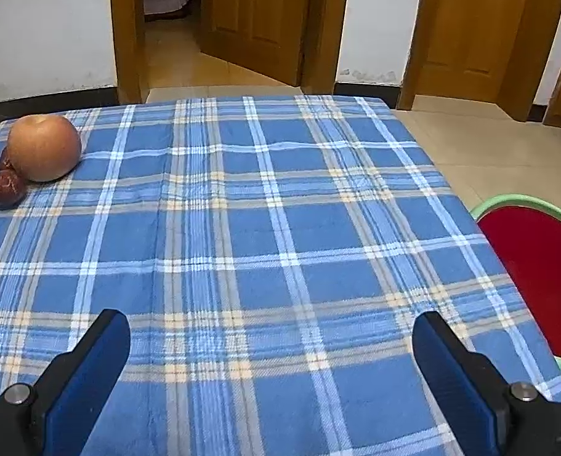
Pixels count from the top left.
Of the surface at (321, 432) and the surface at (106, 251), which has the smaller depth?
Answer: surface at (321, 432)
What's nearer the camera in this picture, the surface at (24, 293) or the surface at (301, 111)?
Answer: surface at (24, 293)
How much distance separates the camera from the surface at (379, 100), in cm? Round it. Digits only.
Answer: 49
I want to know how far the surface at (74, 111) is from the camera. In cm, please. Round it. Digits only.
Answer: 43
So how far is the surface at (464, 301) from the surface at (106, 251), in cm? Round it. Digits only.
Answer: 28
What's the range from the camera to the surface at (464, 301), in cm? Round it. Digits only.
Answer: 26
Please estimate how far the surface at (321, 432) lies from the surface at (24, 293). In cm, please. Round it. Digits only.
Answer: 23
